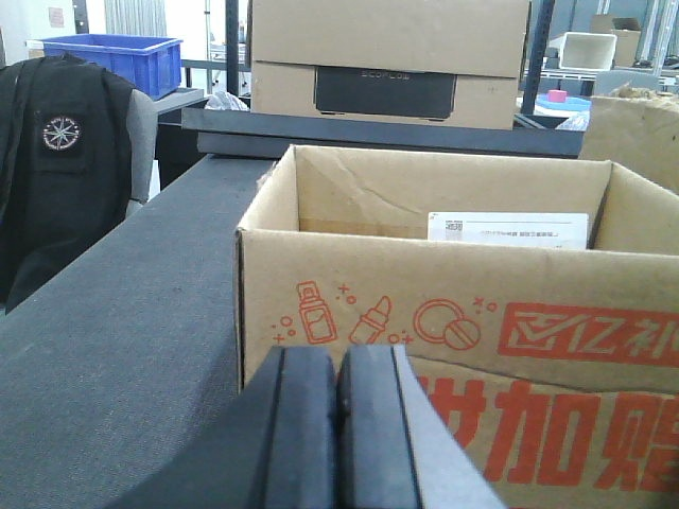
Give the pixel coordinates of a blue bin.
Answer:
[111, 54]

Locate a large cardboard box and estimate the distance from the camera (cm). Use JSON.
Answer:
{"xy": [387, 58], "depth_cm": 89.6}

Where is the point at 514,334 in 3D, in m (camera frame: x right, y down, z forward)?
(0.073, 0.040, 0.206)

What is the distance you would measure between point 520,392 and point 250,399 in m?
0.164

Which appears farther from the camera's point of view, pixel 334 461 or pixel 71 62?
pixel 71 62

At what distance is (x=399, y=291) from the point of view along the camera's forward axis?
0.202 meters

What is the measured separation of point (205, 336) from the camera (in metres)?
0.414

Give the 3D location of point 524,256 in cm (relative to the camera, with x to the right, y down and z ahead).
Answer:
(7.4, 0.9, 19.6)

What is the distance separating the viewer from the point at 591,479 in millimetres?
229

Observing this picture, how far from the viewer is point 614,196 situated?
0.330 meters

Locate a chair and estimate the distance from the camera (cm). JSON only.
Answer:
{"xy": [64, 167], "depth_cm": 98.2}

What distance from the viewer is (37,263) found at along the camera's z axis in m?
0.951

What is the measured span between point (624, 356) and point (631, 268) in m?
0.038

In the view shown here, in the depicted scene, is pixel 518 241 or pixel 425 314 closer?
pixel 425 314

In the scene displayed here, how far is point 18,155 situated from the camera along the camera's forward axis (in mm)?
972

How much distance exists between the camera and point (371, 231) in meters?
0.348

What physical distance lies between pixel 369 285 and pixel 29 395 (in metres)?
0.267

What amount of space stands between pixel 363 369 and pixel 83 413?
300 millimetres

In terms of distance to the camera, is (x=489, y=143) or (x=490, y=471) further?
(x=489, y=143)

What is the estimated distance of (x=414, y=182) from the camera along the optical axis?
338 millimetres
